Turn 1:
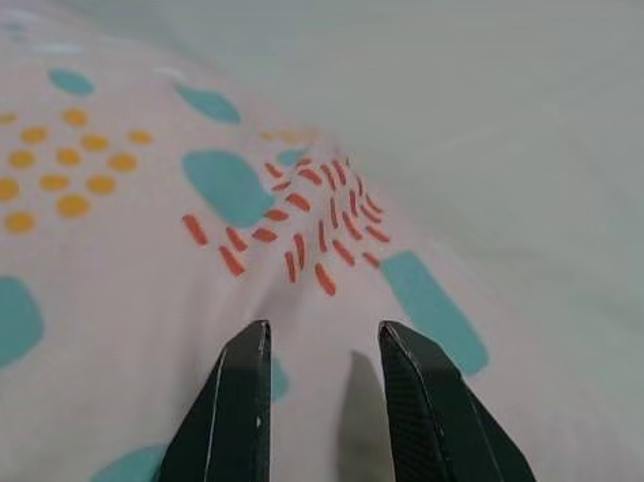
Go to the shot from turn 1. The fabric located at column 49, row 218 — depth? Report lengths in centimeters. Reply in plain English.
The camera is 11.6cm from the fabric located at column 49, row 218.
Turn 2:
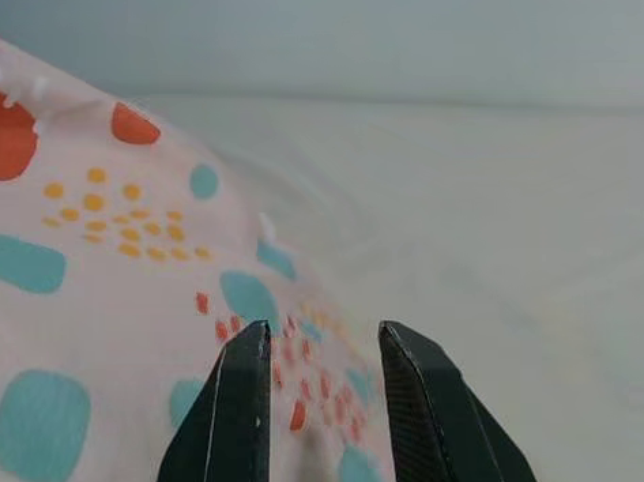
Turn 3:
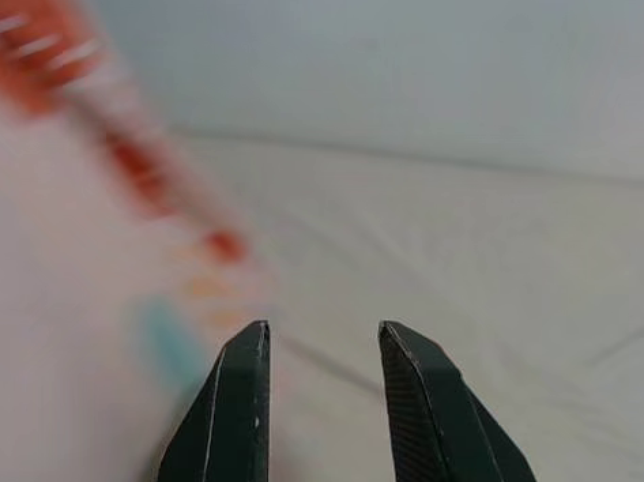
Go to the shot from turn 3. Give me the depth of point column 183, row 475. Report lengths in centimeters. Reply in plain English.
Its depth is about 6.9cm.
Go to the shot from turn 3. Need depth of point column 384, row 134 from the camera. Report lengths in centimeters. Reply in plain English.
Estimated at 94.1cm.
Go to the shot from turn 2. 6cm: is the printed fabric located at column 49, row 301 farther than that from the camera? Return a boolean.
true
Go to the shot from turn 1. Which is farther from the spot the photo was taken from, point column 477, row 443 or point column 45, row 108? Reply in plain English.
The farther one is point column 45, row 108.
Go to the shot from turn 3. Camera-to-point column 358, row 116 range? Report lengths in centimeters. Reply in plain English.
Depth: 92.6cm.
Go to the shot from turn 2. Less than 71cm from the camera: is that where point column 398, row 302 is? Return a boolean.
true
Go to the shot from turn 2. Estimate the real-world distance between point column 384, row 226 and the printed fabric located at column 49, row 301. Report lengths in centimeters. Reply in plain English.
Around 42.5cm, point to point.
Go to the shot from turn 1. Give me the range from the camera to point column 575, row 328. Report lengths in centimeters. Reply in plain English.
Depth: 30.0cm.
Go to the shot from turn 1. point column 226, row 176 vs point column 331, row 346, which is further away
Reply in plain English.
Point column 226, row 176, by depth.
